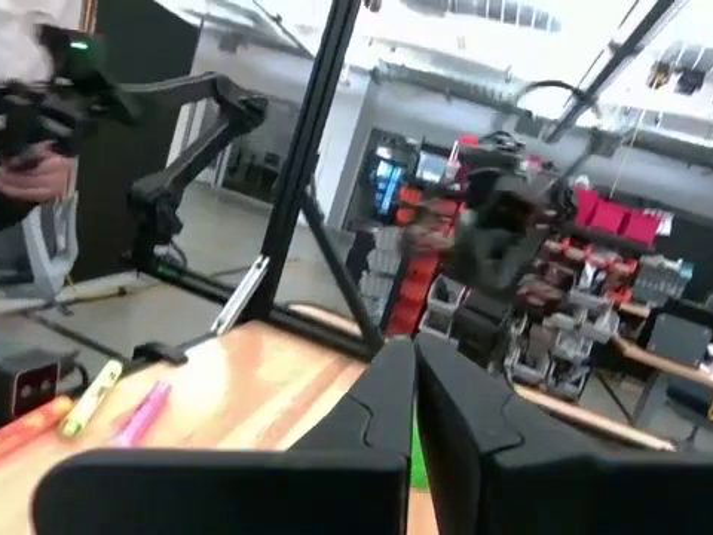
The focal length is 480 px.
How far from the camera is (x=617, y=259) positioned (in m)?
1.998

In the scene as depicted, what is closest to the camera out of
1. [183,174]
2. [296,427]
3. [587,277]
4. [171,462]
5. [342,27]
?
[171,462]

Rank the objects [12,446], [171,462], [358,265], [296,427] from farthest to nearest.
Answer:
[358,265] > [296,427] > [12,446] > [171,462]

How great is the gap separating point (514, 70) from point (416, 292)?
8.677ft

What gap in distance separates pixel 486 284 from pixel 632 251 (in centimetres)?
184.0

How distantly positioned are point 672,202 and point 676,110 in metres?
0.704

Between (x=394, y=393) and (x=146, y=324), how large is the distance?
2.765m

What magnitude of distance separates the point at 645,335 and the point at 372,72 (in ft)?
11.176

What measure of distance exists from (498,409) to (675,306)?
2.353m

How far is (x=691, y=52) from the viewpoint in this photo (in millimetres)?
3339

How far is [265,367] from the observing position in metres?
0.645

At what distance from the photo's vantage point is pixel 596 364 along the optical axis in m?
2.125

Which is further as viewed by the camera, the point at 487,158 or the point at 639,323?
the point at 639,323

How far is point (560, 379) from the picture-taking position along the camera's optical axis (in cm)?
205.9

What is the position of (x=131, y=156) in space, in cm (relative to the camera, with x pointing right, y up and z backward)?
(-123.2, 60.5, -262.8)

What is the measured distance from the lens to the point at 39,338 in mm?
2102

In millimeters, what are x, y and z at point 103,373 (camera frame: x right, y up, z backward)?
(-262, -110, -496)

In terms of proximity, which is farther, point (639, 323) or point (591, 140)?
point (591, 140)

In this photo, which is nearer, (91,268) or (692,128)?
(91,268)

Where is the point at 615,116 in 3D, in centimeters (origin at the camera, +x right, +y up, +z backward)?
(208.7, 121.3, -381.8)

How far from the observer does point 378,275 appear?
105.88 inches

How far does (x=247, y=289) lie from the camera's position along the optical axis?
2.502 ft

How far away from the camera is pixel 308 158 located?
0.770 meters
